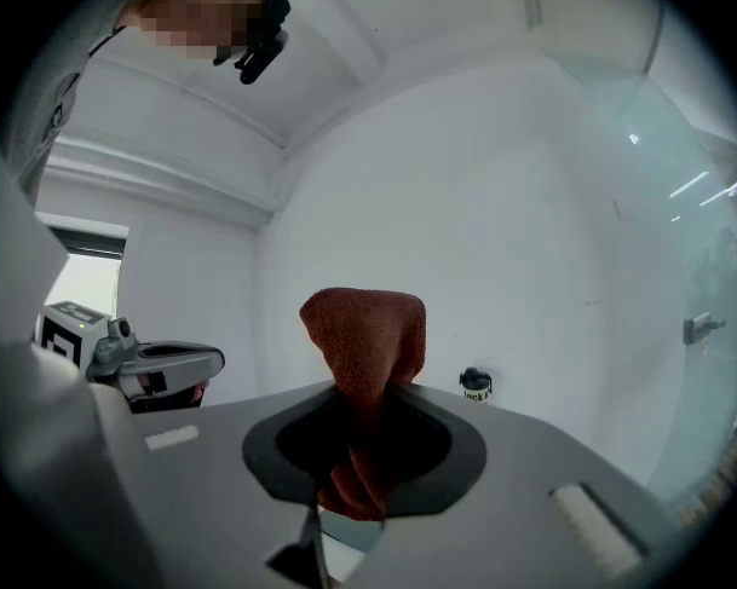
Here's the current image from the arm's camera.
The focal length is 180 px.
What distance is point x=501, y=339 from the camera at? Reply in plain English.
From the viewpoint of this photo, point x=501, y=339 is 52.7 centimeters away.

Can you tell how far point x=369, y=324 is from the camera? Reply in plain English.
Relative to the camera, point x=369, y=324 sits at a depth of 9.5 centimeters.

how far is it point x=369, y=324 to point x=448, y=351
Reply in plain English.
A straight line from point x=369, y=324 to point x=448, y=351 would be 63.2 centimeters long.

